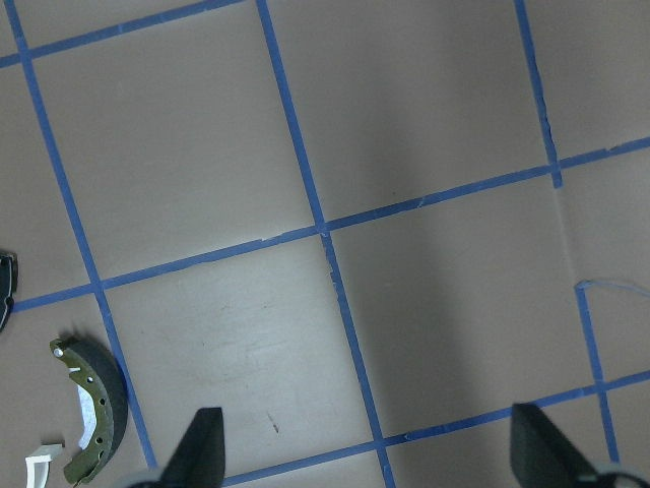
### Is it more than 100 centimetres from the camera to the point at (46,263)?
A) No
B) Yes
A)

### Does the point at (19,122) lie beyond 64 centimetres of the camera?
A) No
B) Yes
A)

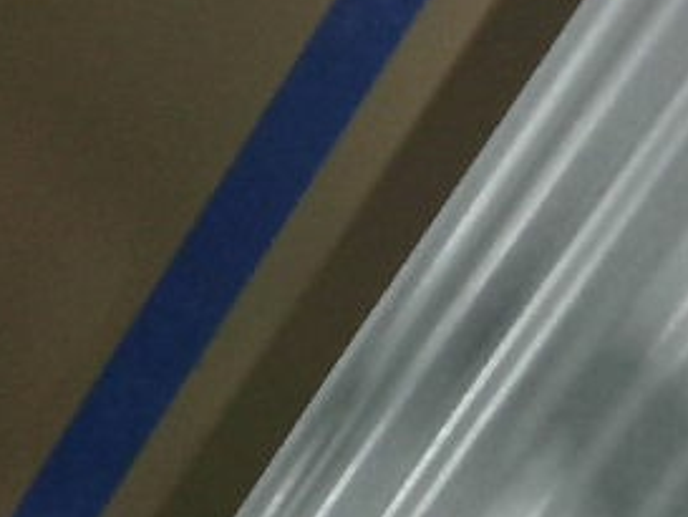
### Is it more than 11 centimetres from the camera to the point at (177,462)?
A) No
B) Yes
B)

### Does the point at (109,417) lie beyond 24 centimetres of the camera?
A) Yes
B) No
B)

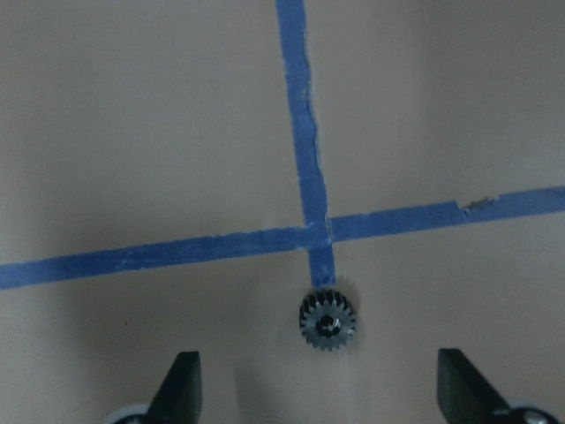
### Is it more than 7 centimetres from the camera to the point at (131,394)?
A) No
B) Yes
B)

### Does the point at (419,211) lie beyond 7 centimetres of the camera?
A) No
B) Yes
B)

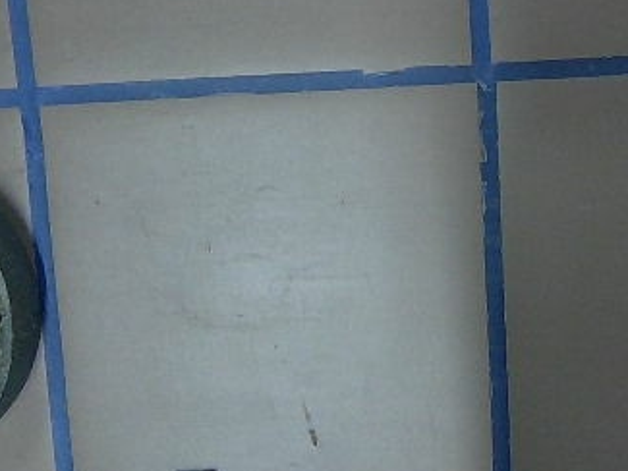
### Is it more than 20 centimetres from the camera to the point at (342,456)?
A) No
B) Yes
B)

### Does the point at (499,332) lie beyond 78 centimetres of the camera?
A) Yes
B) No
B)

